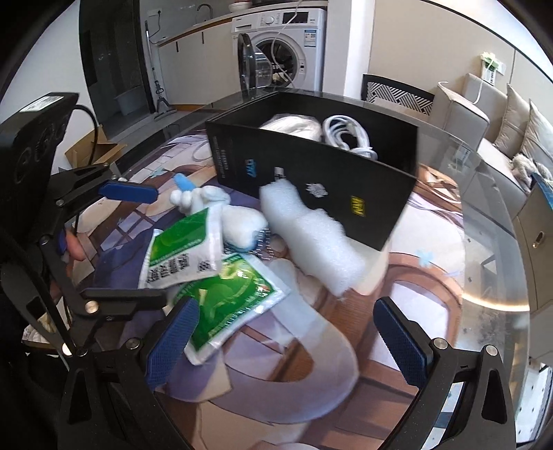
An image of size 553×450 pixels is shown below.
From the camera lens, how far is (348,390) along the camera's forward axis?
0.100 metres

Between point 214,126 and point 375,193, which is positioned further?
point 214,126

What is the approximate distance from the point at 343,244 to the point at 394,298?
62 mm

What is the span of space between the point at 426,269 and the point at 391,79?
1.576 metres

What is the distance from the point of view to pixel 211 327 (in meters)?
0.119

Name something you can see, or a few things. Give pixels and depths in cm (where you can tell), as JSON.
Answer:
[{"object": "black box", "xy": [311, 183], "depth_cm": 15.2}, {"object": "white plush toy", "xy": [244, 224], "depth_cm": 15.0}, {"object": "round glass table", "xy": [501, 277]}, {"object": "coiled white cable", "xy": [346, 135]}, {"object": "washing machine", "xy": [287, 45]}]

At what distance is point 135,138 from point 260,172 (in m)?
2.025

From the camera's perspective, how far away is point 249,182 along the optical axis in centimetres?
18.7

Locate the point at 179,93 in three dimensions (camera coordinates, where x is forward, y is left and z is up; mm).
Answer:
(1553, 1079, 1471)

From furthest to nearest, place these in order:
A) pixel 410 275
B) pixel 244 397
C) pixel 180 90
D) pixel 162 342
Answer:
pixel 180 90 → pixel 410 275 → pixel 244 397 → pixel 162 342

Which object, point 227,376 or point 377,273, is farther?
point 377,273

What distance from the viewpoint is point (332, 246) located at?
121 mm

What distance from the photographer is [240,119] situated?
0.190 m

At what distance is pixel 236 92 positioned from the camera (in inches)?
19.71

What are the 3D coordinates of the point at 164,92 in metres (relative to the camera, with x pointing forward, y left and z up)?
(1.574, 1.306, 1.575)

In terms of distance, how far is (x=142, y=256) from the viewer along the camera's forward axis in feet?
0.524

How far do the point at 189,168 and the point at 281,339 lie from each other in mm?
227

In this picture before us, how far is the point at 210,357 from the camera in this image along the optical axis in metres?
0.114
